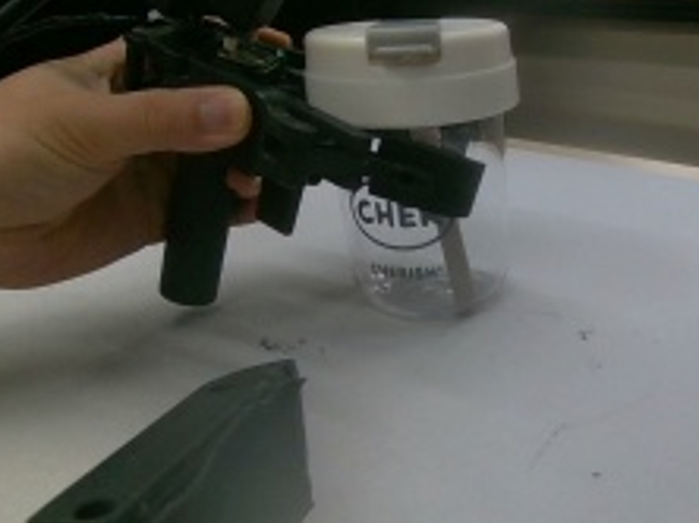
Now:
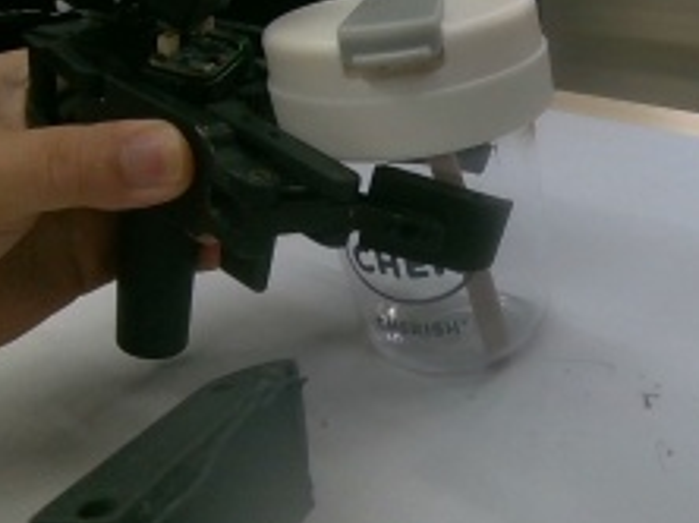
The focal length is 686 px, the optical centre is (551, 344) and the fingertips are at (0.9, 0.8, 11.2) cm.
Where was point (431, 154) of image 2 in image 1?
[427, 125]
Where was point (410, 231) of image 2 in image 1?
[408, 179]
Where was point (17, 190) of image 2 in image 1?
[119, 133]
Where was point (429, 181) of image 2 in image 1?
[423, 144]
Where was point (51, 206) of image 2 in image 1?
[143, 148]
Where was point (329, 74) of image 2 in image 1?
[356, 60]
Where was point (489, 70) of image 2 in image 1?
[473, 68]
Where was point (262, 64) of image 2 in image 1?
[298, 61]
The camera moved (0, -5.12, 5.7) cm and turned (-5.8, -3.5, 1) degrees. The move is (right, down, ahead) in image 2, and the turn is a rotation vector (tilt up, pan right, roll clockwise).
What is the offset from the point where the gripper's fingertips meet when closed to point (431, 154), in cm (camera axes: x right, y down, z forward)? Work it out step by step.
Match in image 1: (427, 125)
Lens distortion: small
Without the rotation = (427, 125) rotated by (5.8, 3.5, -1) degrees = (461, 50)
Disparity in y = 50 − 154 = -104 px
Pixels from centre = 50 − 344 = -294 px
Depth = (focal length × move down − pixels from centre × move ahead) ÷ disparity = (686 × (-5.12) − (-294) × 5.7) ÷ (-104) = (-3512.32 − (-1675.8)) ÷ (-104) = -1836.52 ÷ (-104) = 17.7 cm
Right of the camera = (x − centre x) × depth ÷ focal length = (431 − 551) × 17.7 ÷ 686 = -3.1 cm
Down from the camera = (y − centre y) × depth ÷ focal length = (154 − 344) × 17.7 ÷ 686 = -4.9 cm
Offset = (right, down, depth) − fingertips = (-3.1, -4.9, 17.7) − (0.9, 0.8, 11.2) = (-4.0, -5.7, 6.5) cm
Is that point where the fingertips would close? no
